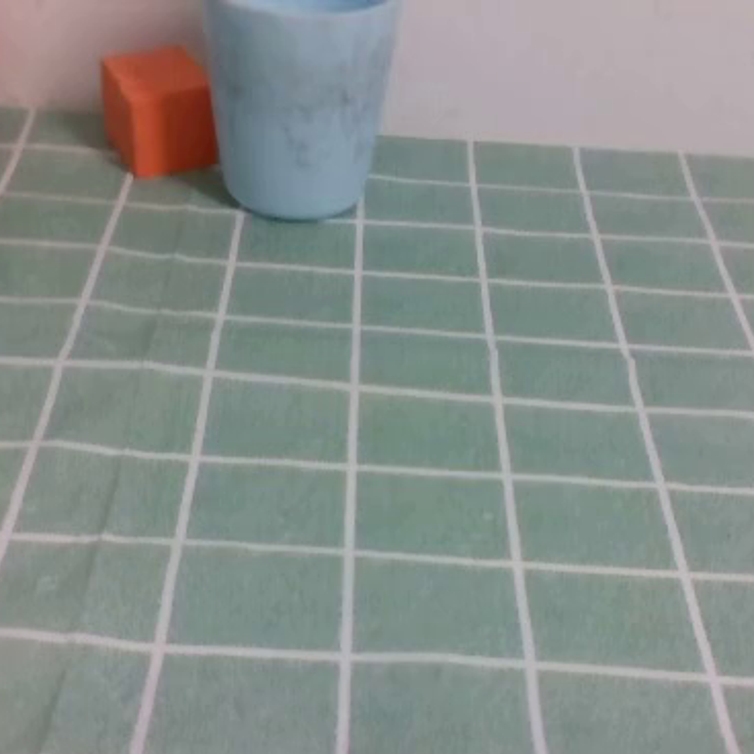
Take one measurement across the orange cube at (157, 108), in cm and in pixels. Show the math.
Real size ≈ 5.1 cm
Endpoints: (149, 52), (167, 173)
Apparent size = √((167 - 149)² + (173 - 52)²) = 122 px
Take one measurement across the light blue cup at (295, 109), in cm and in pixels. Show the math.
Real size ≈ 6.4 cm
Endpoints: (216, 109), (380, 109)
Apparent size = 380 - 216 = 164 px
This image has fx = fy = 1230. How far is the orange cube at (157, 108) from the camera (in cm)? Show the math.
Depth = focal length × real size / apparent size = 1230 × 5.1 / 122 = 51.4 cm
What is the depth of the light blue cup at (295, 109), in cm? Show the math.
Depth = focal length × real size / apparent size = 1230 × 6.4 / 164 = 48.0 cm
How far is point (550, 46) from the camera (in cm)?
54.2
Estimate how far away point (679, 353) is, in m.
0.444
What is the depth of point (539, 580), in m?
0.348
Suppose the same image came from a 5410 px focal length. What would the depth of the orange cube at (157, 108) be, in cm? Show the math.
Depth = focal length × real size / apparent size = 5410 × 5.1 / 122 = 226.2 cm
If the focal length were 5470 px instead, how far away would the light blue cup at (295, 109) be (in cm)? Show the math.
Depth = focal length × real size / apparent size = 5470 × 6.4 / 164 = 213.5 cm
